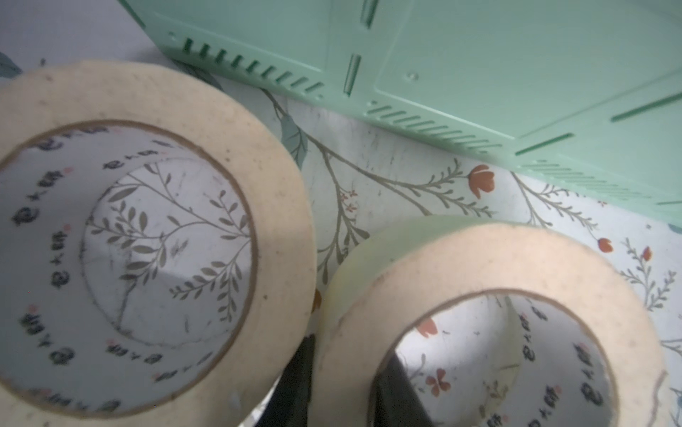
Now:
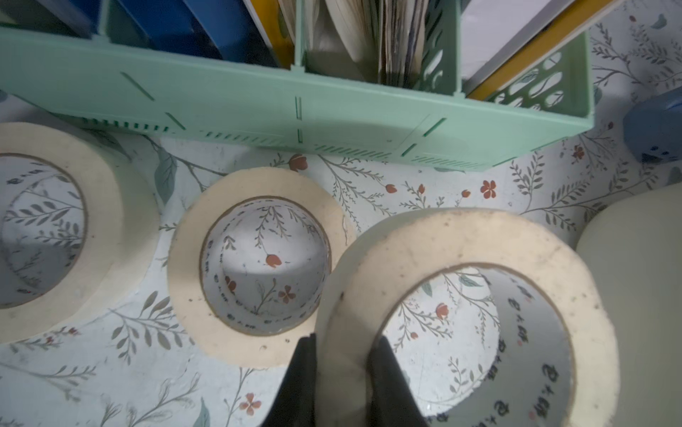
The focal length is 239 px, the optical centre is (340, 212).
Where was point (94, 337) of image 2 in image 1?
hidden
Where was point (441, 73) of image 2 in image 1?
out of view
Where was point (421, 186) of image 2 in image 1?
[647, 249]
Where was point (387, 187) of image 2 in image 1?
[600, 242]
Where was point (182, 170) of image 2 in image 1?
[313, 158]
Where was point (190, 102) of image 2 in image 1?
[443, 39]
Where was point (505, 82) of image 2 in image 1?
out of view
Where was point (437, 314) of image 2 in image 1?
out of view
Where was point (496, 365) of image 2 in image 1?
out of view
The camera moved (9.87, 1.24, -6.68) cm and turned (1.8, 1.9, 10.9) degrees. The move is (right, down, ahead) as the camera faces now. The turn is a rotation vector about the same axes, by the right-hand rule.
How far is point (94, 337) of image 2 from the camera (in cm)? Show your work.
Same point in image 1: hidden, so can't triangulate
Estimated depth ≈ 16.2 cm
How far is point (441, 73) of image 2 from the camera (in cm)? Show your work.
Same point in image 1: out of view, so can't triangulate
Estimated depth ≈ 13.7 cm
